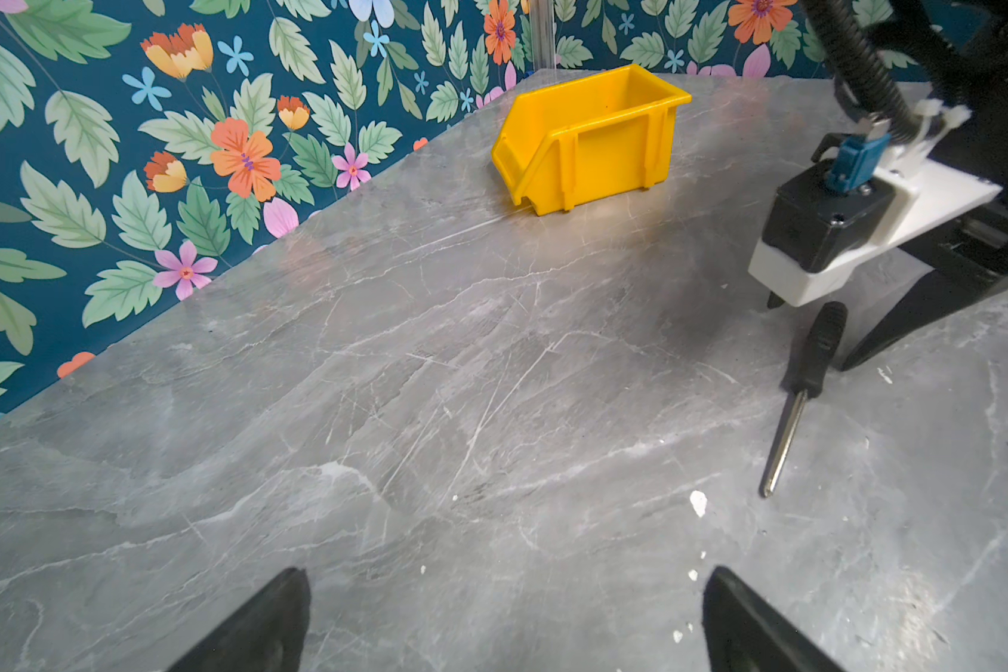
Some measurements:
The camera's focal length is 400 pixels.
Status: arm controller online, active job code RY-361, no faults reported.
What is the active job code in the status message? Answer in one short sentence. The active job code is RY-361.
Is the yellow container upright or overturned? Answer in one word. Upright
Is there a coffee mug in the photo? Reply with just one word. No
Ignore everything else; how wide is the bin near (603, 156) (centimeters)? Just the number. 19.3
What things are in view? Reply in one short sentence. A yellow plastic bin, a screwdriver with a black handle, part of a black and white robot arm, two dark gripper tips, a grey marbled surface and floral wallpaper are in view.
